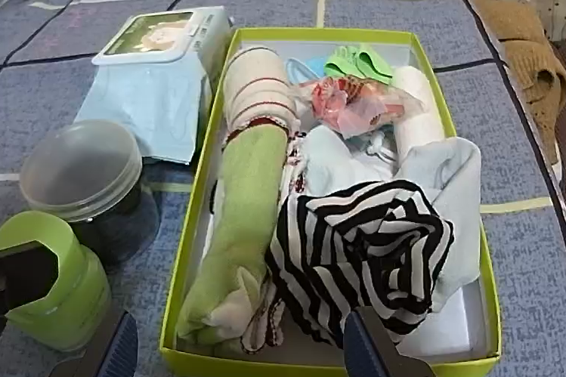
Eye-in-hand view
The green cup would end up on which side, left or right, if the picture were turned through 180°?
right
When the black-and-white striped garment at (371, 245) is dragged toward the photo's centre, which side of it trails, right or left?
right
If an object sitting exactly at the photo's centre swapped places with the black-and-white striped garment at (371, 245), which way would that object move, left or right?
right
